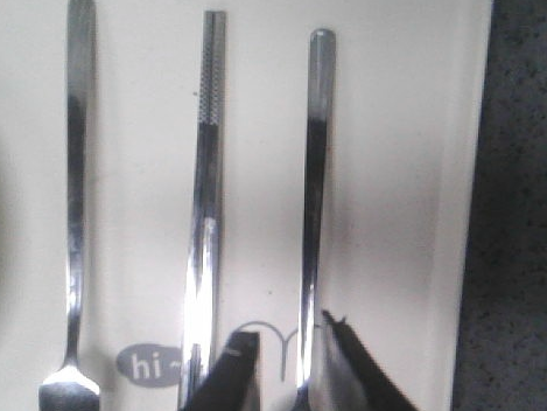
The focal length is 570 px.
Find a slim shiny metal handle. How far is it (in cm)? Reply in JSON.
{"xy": [323, 39], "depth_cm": 21.2}
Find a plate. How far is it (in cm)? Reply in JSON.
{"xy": [406, 12], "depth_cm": 20.9}
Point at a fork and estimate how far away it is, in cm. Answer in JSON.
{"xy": [69, 395], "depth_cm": 21.8}
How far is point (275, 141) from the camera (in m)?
0.22
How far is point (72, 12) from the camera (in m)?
0.22
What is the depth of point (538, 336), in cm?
21.9
